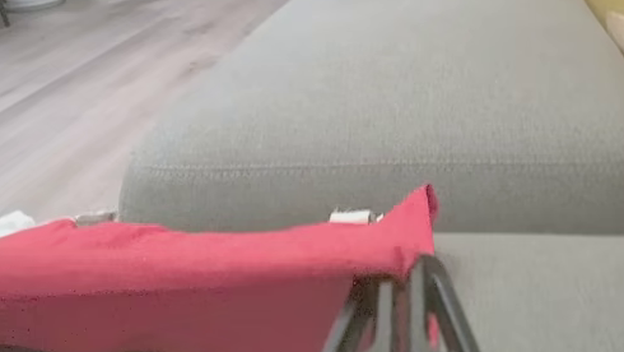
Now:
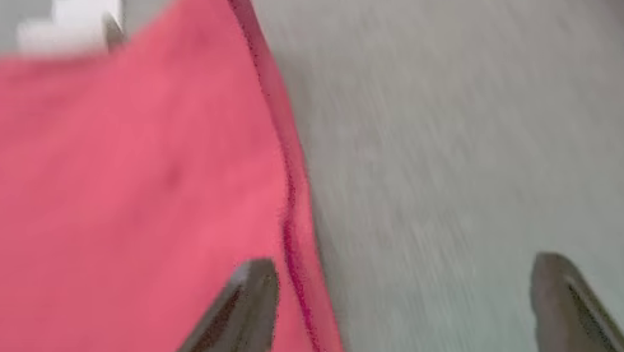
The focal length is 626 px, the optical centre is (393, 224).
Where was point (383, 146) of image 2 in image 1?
out of view
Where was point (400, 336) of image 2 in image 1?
out of view
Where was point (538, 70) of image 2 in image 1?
out of view
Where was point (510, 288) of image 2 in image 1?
out of view
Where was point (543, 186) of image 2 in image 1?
out of view
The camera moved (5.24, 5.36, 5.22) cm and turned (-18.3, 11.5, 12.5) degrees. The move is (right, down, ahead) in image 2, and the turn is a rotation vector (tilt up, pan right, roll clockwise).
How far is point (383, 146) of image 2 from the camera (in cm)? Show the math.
Same point in image 1: out of view, so can't triangulate
Depth by eye ≈ 16.9 cm
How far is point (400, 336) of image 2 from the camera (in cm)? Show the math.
Same point in image 1: out of view, so can't triangulate
Depth by eye ≈ 13.4 cm
